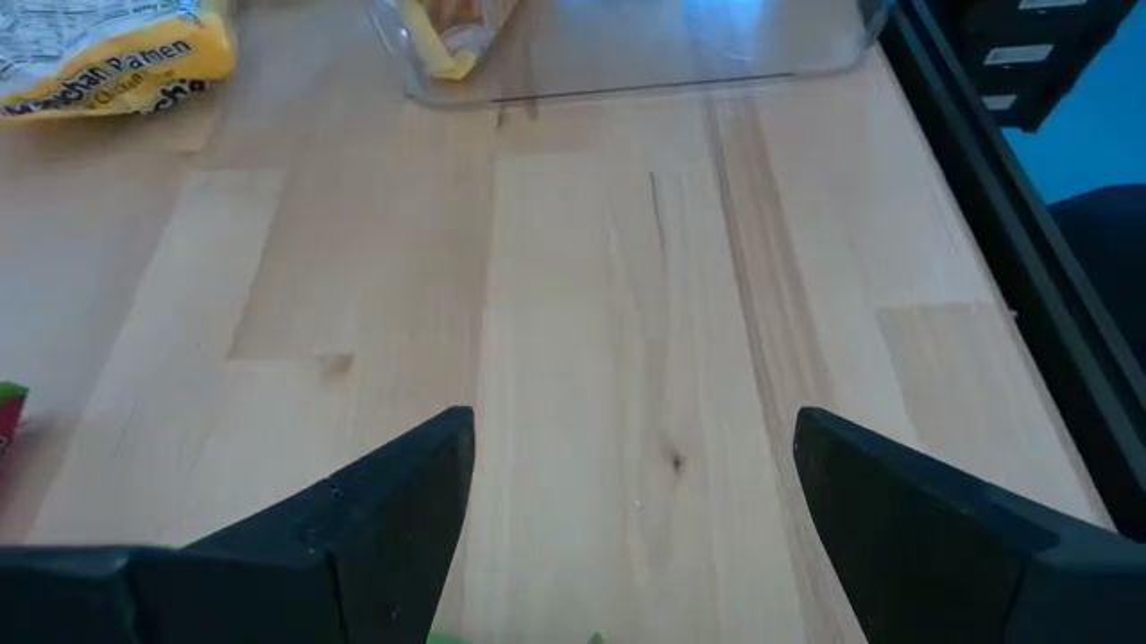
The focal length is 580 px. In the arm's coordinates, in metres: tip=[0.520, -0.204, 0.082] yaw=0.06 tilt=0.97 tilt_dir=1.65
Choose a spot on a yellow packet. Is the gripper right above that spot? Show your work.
Yellow packet: at (101, 56)
Going straight down, the gripper lands at: (620, 542)
Gap right in the image ≈ -0.219 m
Gap up in the image ≈ 0.195 m
Image right, in the arm's axes = (cos(yaw), sin(yaw)) = (cos(0.06), sin(0.06)) = (0.998, 0.060)
Image up, in the arm's axes = (-sin(yaw), cos(yaw)) = (-0.060, 0.998)
Move = gap right · image right + gap up · image up = -0.219 · (0.998, 0.060) + 0.195 · (-0.060, 0.998) = (-0.230, 0.181) m
New position = tip + move = (0.520, -0.204) + (-0.230, 0.181) = (0.290, -0.023) m
Distance to move = √((-0.230)² + 0.181²) = 0.293 m
Lined up (within 0.02 m)? 0.293 ≥ 0.02, so no
